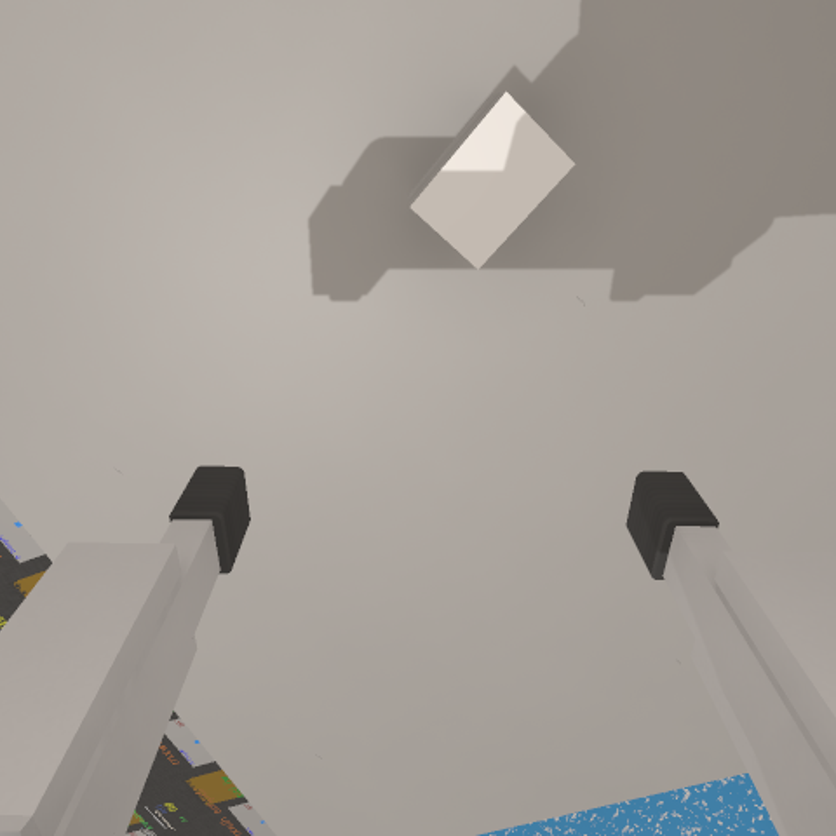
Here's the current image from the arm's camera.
[INFO] side shift to align with the block: 1.4 cm to the right.
[INFO] side shift to align with the point at (89, 128): 10.3 cm to the left.
[INFO] side shift to align with the point at (229, 370): 7.1 cm to the left.
[INFO] TCP approach offset of the block: 6.9 cm.
[INFO] jaw tips to the point at (89, 128) forward along the tool axis: 9.6 cm.
[INFO] gripper advance to level with the point at (229, 370): 9.6 cm.
